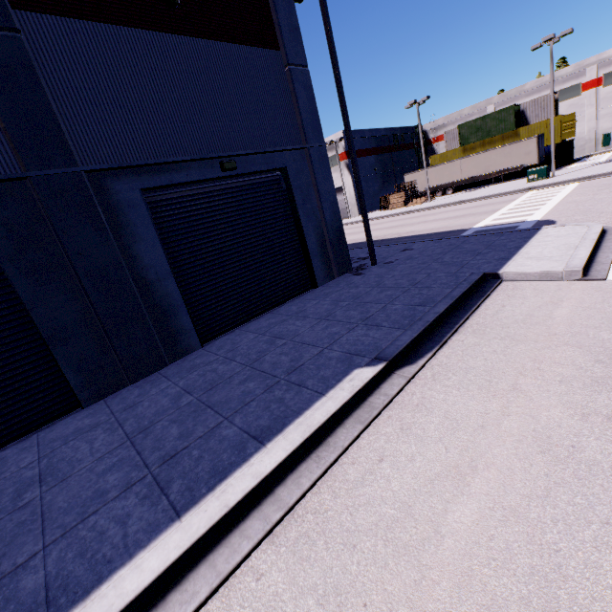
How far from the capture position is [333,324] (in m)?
7.77

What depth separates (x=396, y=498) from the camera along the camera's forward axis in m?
3.34

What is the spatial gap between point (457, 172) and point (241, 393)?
4225cm

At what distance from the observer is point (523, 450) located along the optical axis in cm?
348

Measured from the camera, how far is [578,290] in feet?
22.0

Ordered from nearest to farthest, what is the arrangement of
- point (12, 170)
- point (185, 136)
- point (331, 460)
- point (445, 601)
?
point (445, 601)
point (331, 460)
point (12, 170)
point (185, 136)

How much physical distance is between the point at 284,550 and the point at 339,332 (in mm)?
4610

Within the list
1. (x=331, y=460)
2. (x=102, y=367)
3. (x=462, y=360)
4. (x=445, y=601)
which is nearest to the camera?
(x=445, y=601)

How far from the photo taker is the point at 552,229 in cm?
1084

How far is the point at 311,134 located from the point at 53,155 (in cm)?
774

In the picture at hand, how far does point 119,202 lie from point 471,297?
29.1 feet

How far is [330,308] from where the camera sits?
900cm

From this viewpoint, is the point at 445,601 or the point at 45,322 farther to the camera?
the point at 45,322

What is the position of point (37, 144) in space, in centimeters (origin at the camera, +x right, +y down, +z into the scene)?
(-537, -323, 612)

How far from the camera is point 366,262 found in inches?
533

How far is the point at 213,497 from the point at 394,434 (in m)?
2.43

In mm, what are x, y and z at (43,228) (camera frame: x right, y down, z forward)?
(-5495, -1632, 6406)

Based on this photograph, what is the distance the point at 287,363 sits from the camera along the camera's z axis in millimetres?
6402

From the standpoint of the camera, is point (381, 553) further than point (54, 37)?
No

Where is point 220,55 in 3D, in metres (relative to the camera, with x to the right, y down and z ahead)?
(-2.45, -7.16, 8.77)

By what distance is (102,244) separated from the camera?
6938 mm

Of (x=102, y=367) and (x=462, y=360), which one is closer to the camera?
(x=462, y=360)

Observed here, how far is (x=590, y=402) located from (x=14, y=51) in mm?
11161
